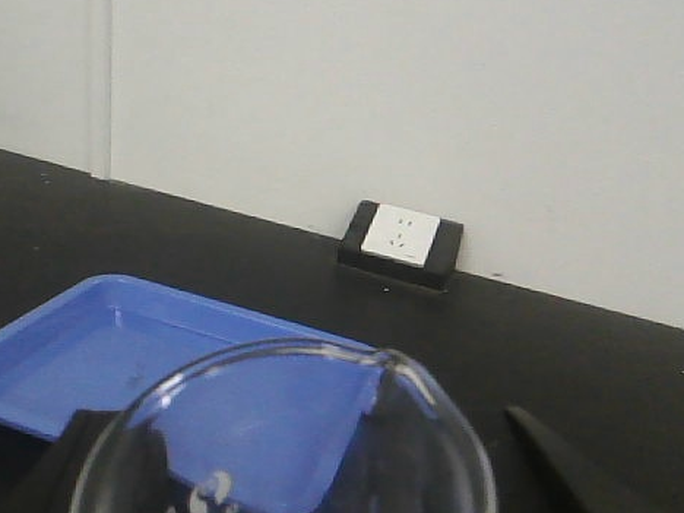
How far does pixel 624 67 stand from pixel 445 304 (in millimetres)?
348

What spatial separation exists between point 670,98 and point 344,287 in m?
0.44

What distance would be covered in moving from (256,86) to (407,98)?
0.22 meters

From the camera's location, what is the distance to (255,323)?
0.71 m

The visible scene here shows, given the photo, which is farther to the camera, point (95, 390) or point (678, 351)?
point (678, 351)

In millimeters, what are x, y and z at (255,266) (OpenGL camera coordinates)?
(-110, -13, -903)

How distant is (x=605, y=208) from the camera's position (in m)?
0.93

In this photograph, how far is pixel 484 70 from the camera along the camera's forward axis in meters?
0.92

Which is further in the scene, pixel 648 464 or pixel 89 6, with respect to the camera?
pixel 89 6

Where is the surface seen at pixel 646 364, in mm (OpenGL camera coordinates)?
(340, -122, -832)

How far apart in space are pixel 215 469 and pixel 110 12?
3.497ft

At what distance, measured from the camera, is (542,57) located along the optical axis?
900 millimetres

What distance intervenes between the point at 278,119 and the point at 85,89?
1.066 feet

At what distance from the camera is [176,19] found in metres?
1.03

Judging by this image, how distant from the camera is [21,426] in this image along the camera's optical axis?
51.4cm

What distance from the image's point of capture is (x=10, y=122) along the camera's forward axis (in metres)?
1.17

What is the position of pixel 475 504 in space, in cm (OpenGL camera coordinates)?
(1.7, -3.2, -9.5)

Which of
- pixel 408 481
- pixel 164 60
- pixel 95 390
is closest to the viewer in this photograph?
pixel 408 481

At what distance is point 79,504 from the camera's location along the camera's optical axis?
0.09m

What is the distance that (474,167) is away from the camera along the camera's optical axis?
0.96 m

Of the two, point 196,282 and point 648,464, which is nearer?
point 648,464

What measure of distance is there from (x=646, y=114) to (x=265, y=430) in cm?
87.3

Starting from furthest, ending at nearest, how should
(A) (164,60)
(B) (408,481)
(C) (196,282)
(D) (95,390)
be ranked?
(A) (164,60)
(C) (196,282)
(D) (95,390)
(B) (408,481)
